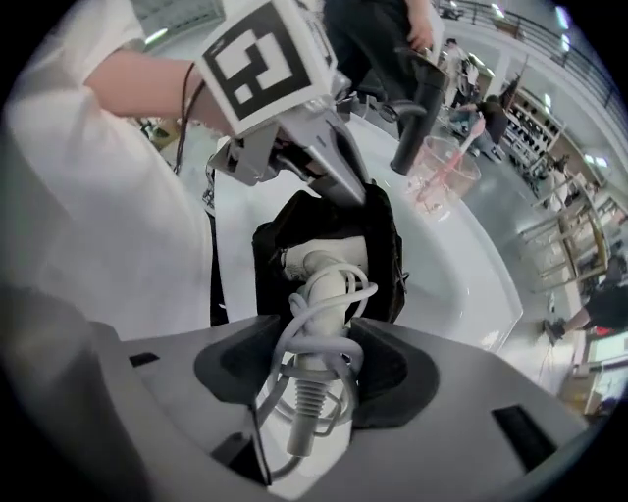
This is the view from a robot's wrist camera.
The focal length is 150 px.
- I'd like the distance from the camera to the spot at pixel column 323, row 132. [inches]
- approx. 4 inches
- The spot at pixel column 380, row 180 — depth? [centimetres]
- approx. 25 centimetres
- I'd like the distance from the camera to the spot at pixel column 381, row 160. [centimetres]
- approx. 26 centimetres
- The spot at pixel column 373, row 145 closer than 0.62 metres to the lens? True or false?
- true
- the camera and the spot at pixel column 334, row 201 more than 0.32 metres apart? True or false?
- false
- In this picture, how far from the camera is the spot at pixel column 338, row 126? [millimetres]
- approx. 119 millimetres
